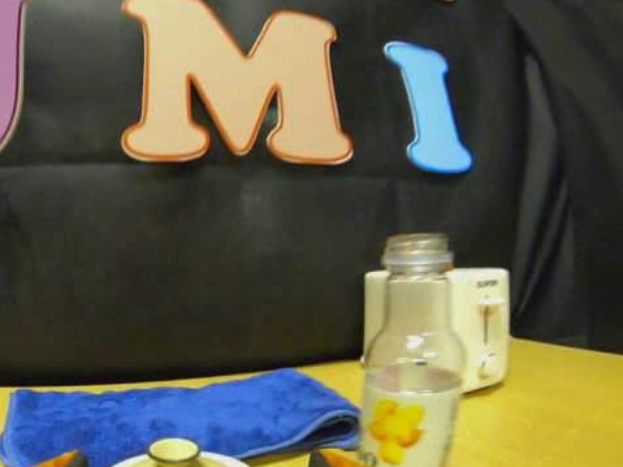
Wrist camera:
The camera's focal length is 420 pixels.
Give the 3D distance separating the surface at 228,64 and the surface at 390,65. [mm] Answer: 311 mm.
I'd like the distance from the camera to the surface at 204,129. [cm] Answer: 52.6 cm.
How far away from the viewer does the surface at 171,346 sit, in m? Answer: 0.517 m.
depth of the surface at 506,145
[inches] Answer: 32.2 in.
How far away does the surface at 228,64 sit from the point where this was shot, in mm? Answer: 544 mm.
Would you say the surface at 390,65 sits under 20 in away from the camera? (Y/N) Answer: N.
